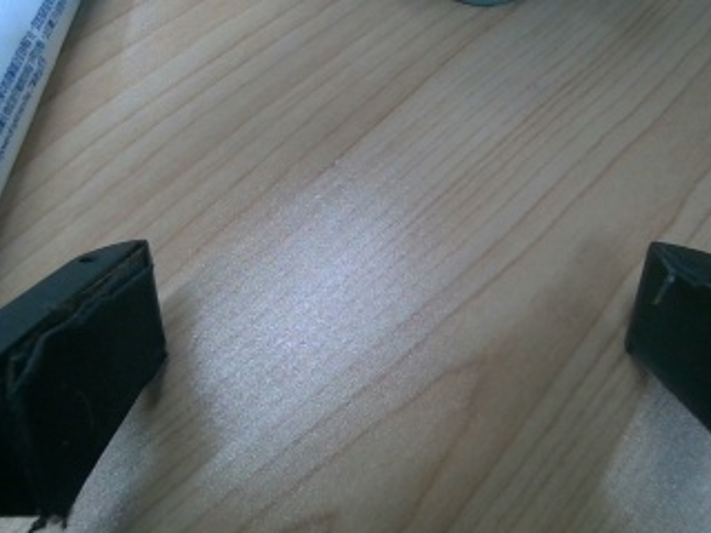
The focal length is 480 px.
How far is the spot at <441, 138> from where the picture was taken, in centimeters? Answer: It's roughly 11.6 centimeters from the lens.
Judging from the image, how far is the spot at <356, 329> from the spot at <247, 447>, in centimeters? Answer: That's roughly 3.0 centimeters.
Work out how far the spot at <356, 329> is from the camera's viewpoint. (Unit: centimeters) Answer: Roughly 9.8 centimeters.
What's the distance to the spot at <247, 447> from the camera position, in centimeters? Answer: Around 8.9 centimeters.
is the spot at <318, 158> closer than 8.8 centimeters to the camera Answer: No.
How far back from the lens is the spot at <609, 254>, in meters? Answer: 0.104 meters from the camera.
